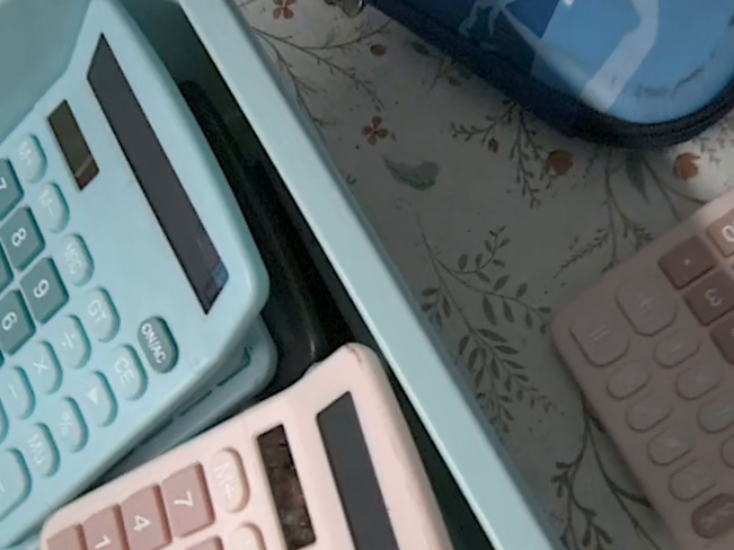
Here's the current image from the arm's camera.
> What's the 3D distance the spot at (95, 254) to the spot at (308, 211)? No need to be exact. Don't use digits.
ten centimetres
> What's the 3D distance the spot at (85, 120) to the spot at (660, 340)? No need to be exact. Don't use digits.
twenty-two centimetres
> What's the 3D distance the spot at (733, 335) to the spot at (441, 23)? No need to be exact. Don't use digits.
seventeen centimetres
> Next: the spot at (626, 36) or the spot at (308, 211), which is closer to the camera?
the spot at (308, 211)
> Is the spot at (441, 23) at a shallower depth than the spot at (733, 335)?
no
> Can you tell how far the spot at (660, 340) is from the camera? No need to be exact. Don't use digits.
twenty-nine centimetres
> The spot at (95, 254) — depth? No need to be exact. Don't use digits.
twenty-six centimetres
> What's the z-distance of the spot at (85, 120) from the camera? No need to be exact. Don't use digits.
twenty-seven centimetres
